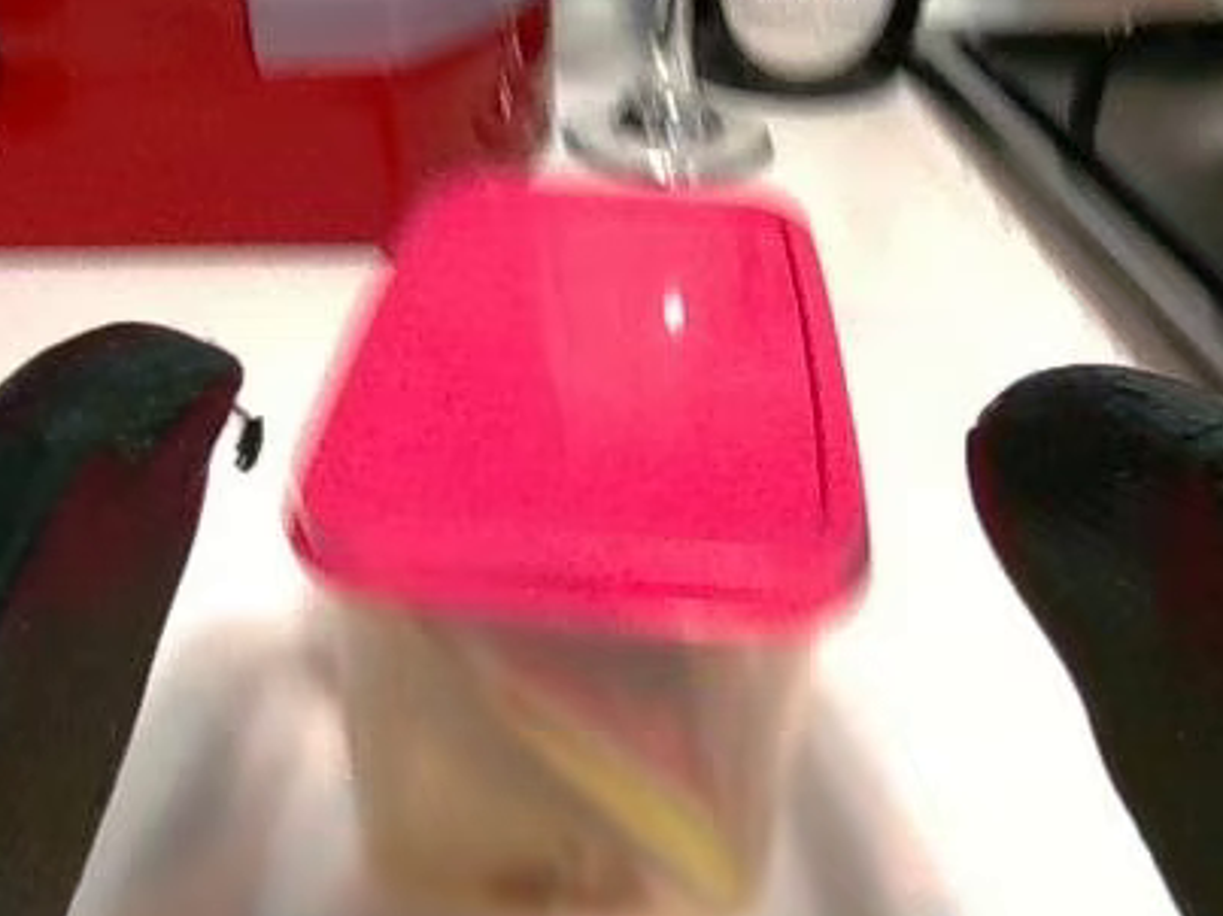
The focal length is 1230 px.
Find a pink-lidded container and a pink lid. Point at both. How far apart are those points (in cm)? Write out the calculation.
Pink-lidded container: pixel (575, 514), depth ~ 12.7 cm
Pink lid: pixel (590, 429), depth ~ 14.0 cm
Gap in the image plane ~ 0.8 cm
Depth gap = 14.0 - 12.7 = 1.3 cm
Total distance = sqrt(gap in the image plane**2 + depth gap**2) = sqrt(0.8**2 + 1.3**2) = 1.5 cm
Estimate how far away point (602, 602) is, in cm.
12.0
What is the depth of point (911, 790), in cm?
17.0
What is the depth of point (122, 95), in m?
0.30
